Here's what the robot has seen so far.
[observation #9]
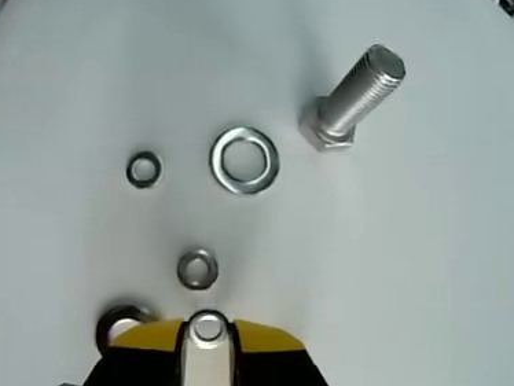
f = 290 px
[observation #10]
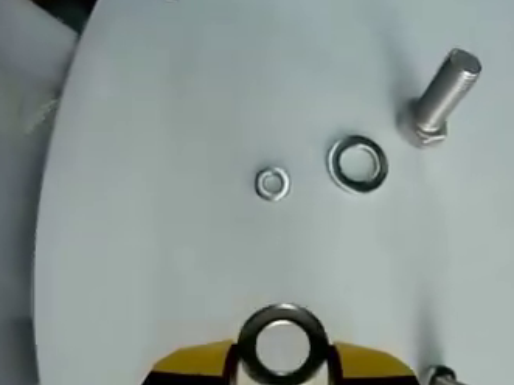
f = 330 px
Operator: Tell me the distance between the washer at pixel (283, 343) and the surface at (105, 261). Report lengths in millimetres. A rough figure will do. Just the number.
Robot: 107
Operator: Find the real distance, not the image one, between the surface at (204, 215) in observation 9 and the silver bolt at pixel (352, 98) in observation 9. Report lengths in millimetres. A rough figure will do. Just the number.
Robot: 86
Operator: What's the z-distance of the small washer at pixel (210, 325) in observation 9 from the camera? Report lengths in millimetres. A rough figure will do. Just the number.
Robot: 124
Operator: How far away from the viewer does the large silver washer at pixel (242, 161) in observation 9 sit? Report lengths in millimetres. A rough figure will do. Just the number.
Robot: 145
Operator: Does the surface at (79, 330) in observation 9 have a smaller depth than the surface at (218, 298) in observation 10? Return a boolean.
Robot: True
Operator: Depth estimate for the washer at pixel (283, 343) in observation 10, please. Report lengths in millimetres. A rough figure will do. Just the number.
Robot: 151
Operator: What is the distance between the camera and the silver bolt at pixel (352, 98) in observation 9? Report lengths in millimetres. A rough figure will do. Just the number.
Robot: 118
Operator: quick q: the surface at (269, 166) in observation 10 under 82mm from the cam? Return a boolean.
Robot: False
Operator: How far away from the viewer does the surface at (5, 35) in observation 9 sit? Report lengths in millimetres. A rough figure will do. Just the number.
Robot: 132
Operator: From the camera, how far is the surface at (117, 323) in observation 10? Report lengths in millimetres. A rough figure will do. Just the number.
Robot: 160
